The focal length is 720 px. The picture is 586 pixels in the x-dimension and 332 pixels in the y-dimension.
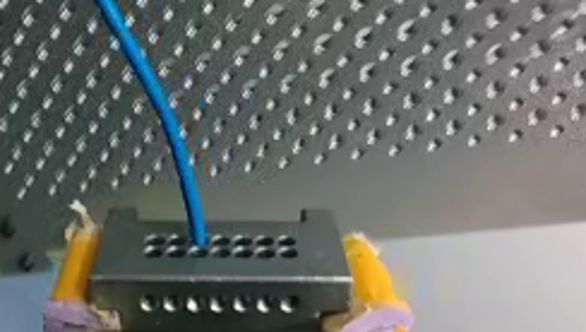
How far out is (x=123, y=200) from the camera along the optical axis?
0.42 meters

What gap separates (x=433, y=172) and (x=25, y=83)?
0.23m

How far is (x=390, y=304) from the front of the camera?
126 mm

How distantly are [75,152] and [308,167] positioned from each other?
13.3 cm

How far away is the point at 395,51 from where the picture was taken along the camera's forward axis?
361mm

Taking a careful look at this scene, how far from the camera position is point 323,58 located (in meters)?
0.36

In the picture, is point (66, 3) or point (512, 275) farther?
point (512, 275)

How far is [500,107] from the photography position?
0.38 m

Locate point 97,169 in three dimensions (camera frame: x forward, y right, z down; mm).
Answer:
(412, -114, 2)

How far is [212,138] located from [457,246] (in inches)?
7.60

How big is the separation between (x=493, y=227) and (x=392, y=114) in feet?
0.33

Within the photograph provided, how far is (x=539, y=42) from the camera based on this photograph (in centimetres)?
36.3

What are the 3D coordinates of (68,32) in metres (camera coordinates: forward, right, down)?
(0.354, -0.113, -0.067)

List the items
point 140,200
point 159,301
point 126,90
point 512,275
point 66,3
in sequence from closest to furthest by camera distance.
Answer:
point 159,301, point 66,3, point 126,90, point 140,200, point 512,275

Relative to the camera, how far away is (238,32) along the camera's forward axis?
0.35m

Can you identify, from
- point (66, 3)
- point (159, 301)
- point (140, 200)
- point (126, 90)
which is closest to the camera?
point (159, 301)

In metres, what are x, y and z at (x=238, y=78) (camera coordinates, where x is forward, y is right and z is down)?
(0.370, -0.028, -0.045)

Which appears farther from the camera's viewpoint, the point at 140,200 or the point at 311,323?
the point at 140,200

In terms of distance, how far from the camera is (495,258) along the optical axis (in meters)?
0.50

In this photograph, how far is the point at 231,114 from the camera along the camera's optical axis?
0.39m

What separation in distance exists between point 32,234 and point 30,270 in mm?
32
